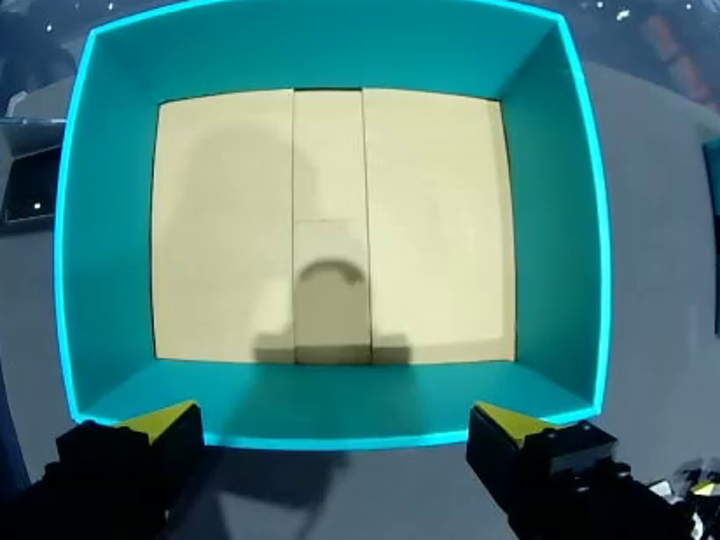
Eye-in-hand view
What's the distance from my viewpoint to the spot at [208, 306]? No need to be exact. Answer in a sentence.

Relative to the camera, the spot at [208, 306] sits at a depth of 0.32 meters.

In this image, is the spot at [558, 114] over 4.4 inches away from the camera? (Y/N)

Y

